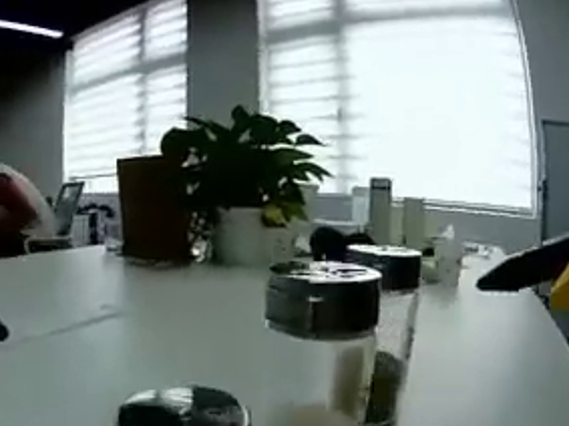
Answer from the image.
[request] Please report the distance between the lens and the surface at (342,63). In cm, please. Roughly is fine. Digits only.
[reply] 251
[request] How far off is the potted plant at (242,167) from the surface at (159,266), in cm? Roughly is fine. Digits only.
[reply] 28
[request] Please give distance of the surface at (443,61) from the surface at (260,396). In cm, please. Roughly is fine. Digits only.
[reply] 240
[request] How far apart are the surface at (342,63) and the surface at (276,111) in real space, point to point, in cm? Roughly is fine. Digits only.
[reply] 55
